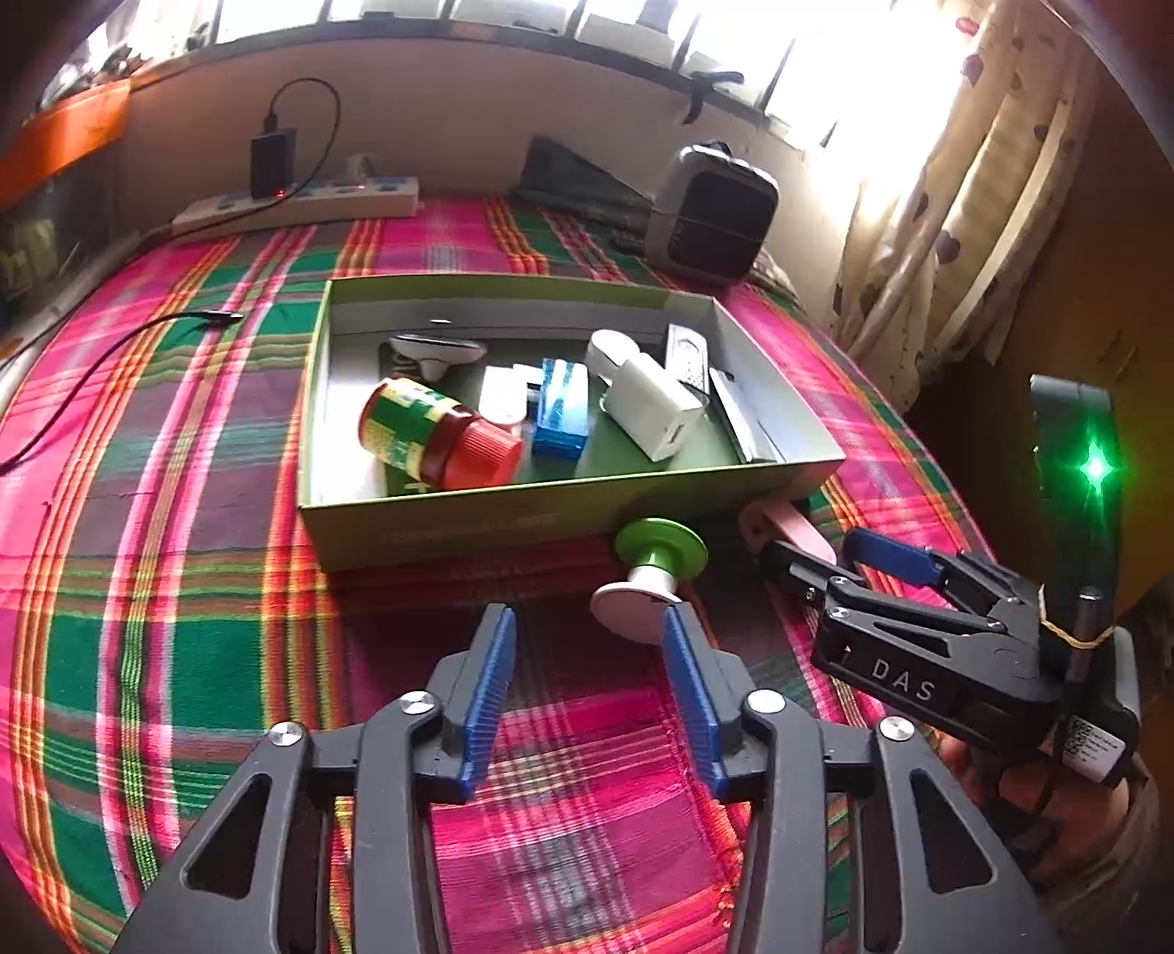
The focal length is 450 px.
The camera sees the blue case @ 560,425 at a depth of 18.2 centimeters.
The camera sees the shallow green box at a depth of 24.1 centimeters.
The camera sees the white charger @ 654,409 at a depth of 19.3 centimeters.
